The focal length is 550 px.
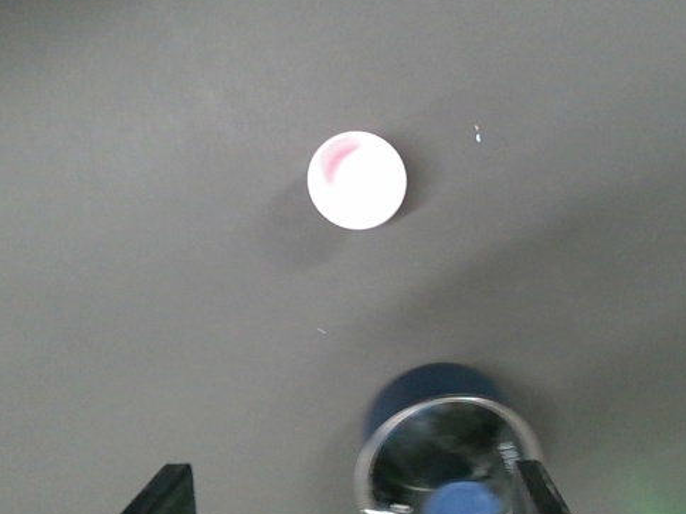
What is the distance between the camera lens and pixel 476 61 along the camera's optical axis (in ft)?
1.610

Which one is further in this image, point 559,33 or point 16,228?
point 16,228

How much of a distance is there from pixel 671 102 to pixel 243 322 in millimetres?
458

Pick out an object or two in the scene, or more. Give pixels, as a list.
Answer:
- blue saucepan [445,460]

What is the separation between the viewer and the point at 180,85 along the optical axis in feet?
1.621

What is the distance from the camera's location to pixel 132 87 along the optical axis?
494mm

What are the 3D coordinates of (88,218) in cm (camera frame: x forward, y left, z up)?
(51.9, 22.9, 3.4)

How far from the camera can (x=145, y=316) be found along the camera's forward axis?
0.539m

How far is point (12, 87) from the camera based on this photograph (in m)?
0.494

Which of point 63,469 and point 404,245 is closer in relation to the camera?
point 404,245

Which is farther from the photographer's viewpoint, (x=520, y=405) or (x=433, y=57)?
(x=520, y=405)

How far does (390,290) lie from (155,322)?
228mm

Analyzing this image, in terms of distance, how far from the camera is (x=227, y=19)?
0.483 metres

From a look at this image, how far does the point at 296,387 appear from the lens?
1.829ft

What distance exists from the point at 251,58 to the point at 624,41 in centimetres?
33.3

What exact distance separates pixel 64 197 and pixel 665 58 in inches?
22.04

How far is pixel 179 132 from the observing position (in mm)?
503

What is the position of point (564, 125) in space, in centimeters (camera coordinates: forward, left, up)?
(50.3, -20.7, 12.3)
